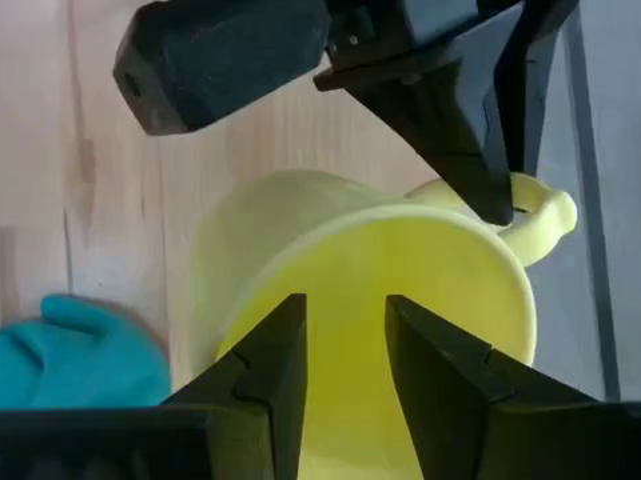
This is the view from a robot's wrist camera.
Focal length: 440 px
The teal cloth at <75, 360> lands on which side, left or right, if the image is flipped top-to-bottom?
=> left
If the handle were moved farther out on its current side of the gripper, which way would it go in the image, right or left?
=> right
